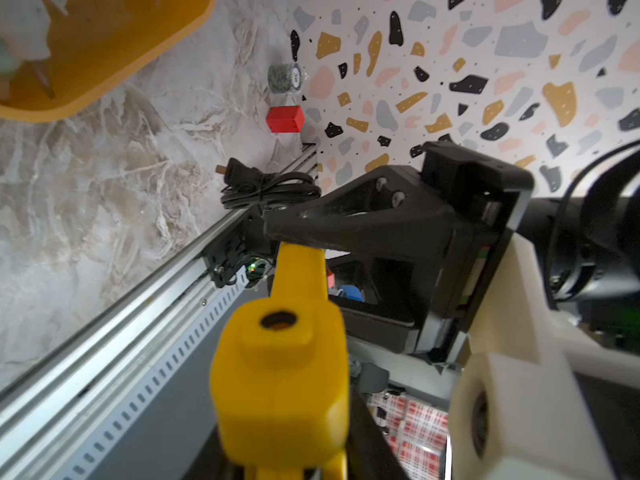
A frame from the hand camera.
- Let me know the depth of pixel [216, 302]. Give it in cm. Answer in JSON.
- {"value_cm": 40.6}
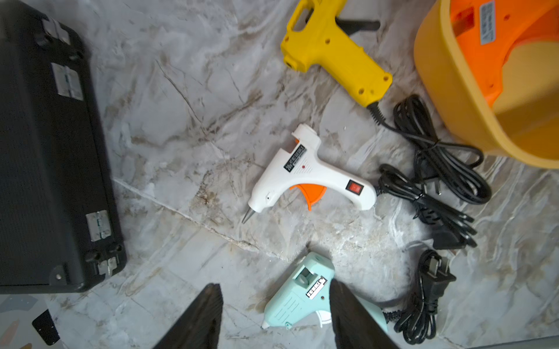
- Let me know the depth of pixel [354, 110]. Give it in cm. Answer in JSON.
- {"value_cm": 21.6}
